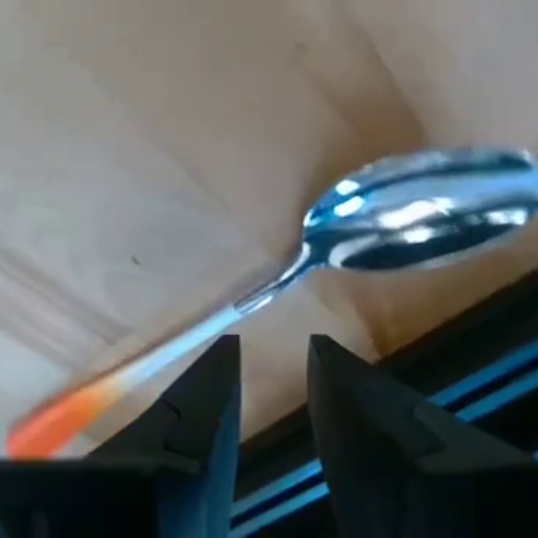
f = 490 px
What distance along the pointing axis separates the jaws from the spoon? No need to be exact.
To be level with the spoon, the gripper must still advance 9 millimetres.
